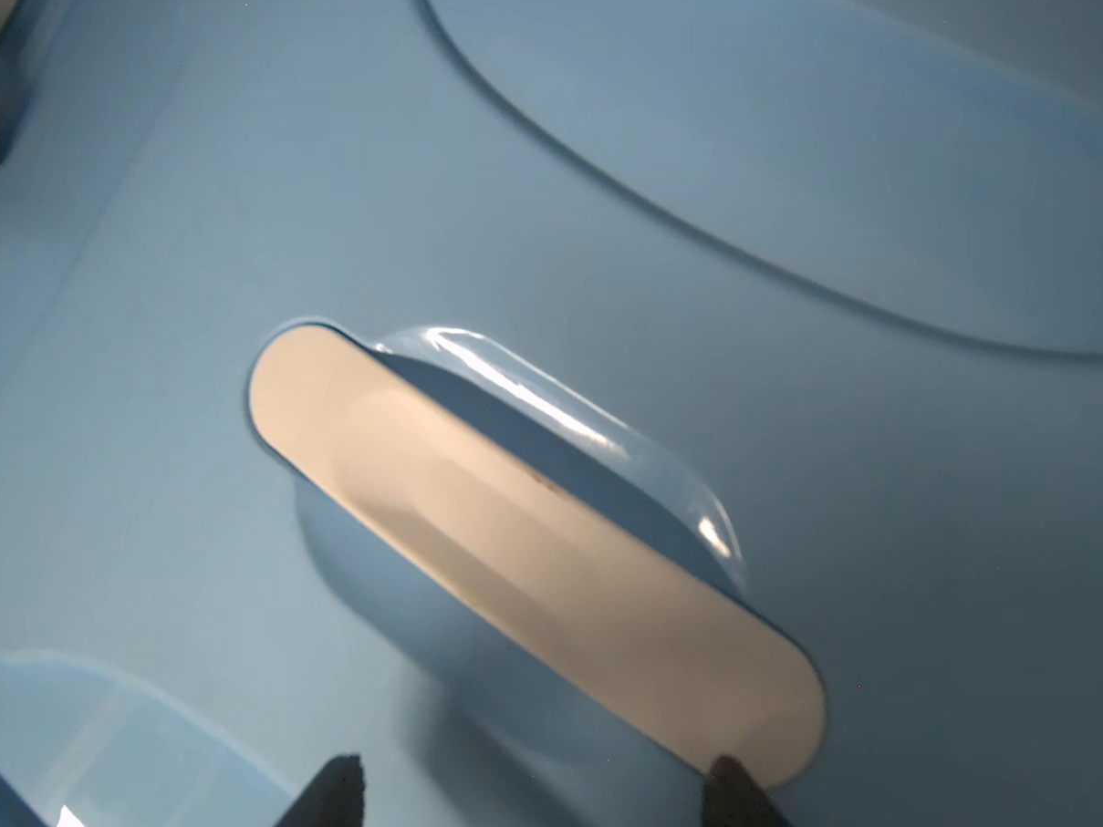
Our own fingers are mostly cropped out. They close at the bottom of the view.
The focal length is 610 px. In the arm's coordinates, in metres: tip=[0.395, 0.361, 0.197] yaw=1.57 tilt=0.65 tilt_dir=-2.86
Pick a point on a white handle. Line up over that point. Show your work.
White handle: at (664, 650)
Going straight down, the gripper lands at: (531, 778)
Gap right in the image ≈ 0.021 m
Gap up in the image ≈ 0.019 m
Image right, in the arm's axes = (cos(yaw), sin(yaw)) = (cos(1.57), sin(1.57)) = (0.001, 1.000)
Image up, in the arm's axes = (-sin(yaw), cos(yaw)) = (-1.000, 0.001)
Move = gap right * image right + gap up * image up = 0.021 * (0.001, 1.000) + 0.019 * (-1.000, 0.001) = (-0.019, 0.021) m
New position = tip + move = (0.395, 0.361) + (-0.019, 0.021) = (0.376, 0.382) m
Length of the move = sqrt((-0.019)^2 + 0.021^2) = 0.028 m
Already lined up (within 0.02 m)? 0.028 >= 0.02, so no
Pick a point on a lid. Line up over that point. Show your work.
Lid: at (974, 263)
Going straight down, the gripper lands at: (531, 778)
Gap right in the image ≈ 0.070 m
Gap up in the image ≈ 0.074 m
Image right, in the arm's axes = (cos(yaw), sin(yaw)) = (cos(1.57), sin(1.57)) = (0.001, 1.000)
Image up, in the arm's axes = (-sin(yaw), cos(yaw)) = (-1.000, 0.001)
Move = gap right * image right + gap up * image up = 0.070 * (0.001, 1.000) + 0.074 * (-1.000, 0.001) = (-0.074, 0.070) m
New position = tip + move = (0.395, 0.361) + (-0.074, 0.070) = (0.321, 0.431) m
Length of the move = sqrt((-0.074)^2 + 0.070^2) = 0.102 m
Already lined up (within 0.02 m)? 0.102 >= 0.02, so no
